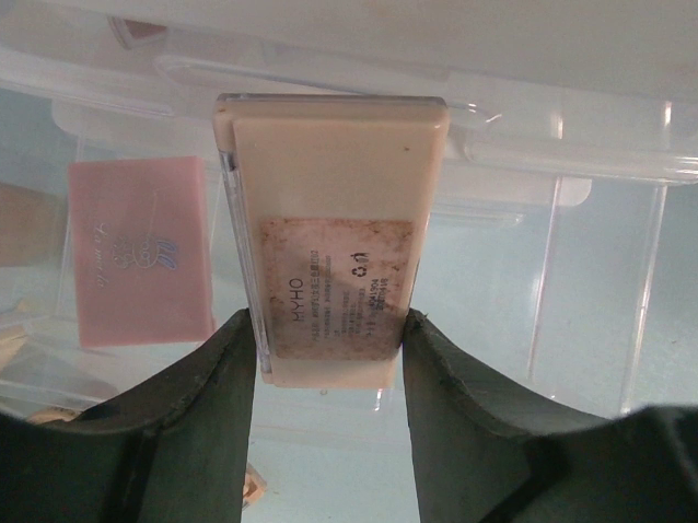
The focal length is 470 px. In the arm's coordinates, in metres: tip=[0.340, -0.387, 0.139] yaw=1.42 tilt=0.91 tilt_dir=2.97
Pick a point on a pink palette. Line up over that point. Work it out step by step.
Pink palette: pixel (141, 263)
Where the gripper would land: (331, 320)
Gap right in the image ≈ -0.073 m
Gap up in the image ≈ 0.019 m
Image right, in the arm's axes = (cos(yaw), sin(yaw)) = (cos(1.42), sin(1.42)) = (0.150, 0.989)
Image up, in the arm's axes = (-sin(yaw), cos(yaw)) = (-0.989, 0.150)
Move = gap right · image right + gap up · image up = -0.073 · (0.150, 0.989) + 0.019 · (-0.989, 0.150) = (-0.030, -0.069) m
Target = tip + move = (0.340, -0.387) + (-0.030, -0.069) = (0.310, -0.456) m
Length of the move = √((-0.030)² + (-0.069)²) = 0.075 m
Already lined up (within 0.02 m)? 0.075 ≥ 0.02, so no
